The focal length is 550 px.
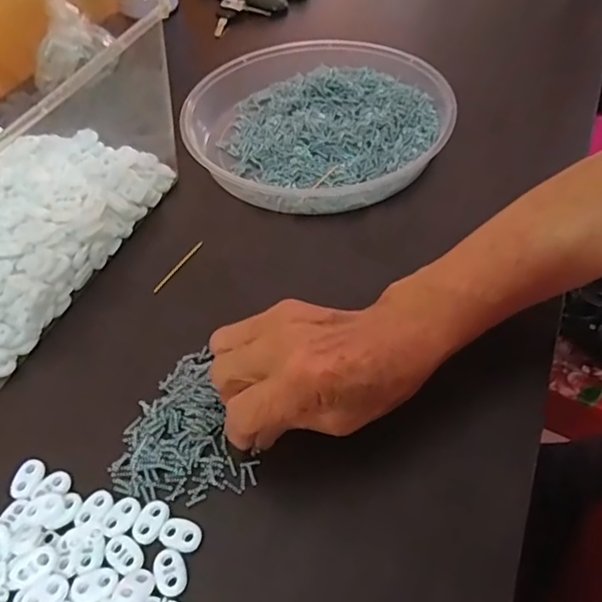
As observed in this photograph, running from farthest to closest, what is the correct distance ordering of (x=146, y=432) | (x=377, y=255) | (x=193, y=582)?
(x=377, y=255) → (x=146, y=432) → (x=193, y=582)

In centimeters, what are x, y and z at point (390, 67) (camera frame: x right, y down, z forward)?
(8.7, -22.8, 54.1)

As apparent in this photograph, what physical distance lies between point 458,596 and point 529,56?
71.0 cm

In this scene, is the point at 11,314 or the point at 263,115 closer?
the point at 11,314

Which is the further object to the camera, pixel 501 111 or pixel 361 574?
pixel 501 111

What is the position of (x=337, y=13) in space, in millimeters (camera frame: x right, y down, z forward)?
(51, -399, 769)

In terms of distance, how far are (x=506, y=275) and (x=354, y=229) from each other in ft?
0.546

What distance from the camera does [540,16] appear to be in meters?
0.690

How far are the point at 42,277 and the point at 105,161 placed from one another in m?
0.150

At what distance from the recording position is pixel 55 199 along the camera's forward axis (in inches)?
16.72

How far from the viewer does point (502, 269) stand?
299 millimetres

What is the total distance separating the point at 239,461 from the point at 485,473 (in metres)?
0.138

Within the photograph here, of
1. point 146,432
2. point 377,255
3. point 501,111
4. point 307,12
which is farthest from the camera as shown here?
point 501,111

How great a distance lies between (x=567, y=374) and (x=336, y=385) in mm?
536

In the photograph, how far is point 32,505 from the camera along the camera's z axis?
0.302 metres

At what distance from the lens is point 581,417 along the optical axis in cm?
68.3

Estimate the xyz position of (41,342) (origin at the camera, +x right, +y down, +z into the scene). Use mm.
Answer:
(-180, 29, 385)

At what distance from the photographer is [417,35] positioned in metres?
0.772

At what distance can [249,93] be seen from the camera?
57.0cm

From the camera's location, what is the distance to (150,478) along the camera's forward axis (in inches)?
12.31

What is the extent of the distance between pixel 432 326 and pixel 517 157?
0.726 metres

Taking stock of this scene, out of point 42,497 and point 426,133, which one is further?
point 426,133

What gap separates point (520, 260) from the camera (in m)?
0.302
